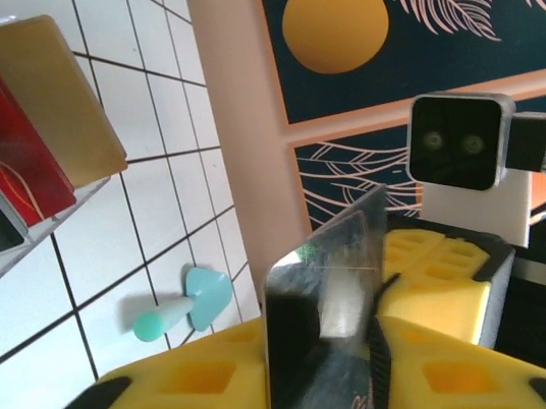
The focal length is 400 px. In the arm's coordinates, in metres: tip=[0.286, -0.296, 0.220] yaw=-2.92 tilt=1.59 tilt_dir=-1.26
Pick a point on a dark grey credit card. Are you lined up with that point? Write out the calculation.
Dark grey credit card: at (326, 327)
Going straight down, the gripper lands: left of the image
Error right in the image: about -0.006 m (measured parallel to the ground, though from here the point appears right of the landing spot)
Error up in the image: about -0.006 m
Image right, in the arm's axes = (cos(yaw), sin(yaw)) = (cos(-2.92), sin(-2.92)) = (-0.976, -0.220)
Image up, in the arm's axes = (-sin(yaw), cos(yaw)) = (0.220, -0.976)
Move = error right * image right + error up * image up = -0.006 * (-0.976, -0.220) + (-0.006) * (0.220, -0.976) = (0.005, 0.007) m
New position = tip + move = (0.286, -0.296) + (0.005, 0.007) = (0.291, -0.289) m
Distance to move = sqrt(0.005^2 + 0.007^2) = 0.009 m
Lined up (within 0.02 m)? 0.009 < 0.02, so yes
